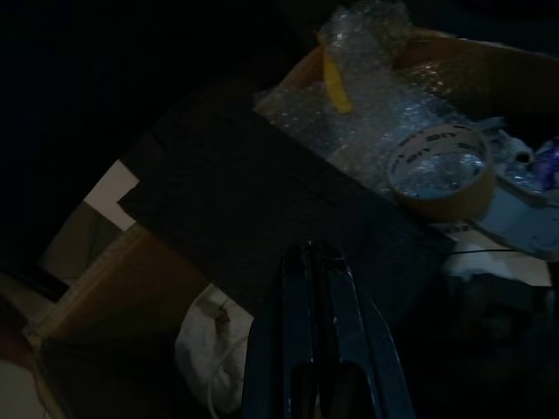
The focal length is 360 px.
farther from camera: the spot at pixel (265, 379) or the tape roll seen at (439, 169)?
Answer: the tape roll seen at (439, 169)
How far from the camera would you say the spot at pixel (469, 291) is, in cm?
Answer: approximately 24.1 cm
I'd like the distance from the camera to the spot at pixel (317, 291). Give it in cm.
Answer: approximately 8.2 cm
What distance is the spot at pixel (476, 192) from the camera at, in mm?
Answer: approximately 252 mm
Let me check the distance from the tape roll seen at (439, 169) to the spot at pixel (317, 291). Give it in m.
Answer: approximately 0.242 m
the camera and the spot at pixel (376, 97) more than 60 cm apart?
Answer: no
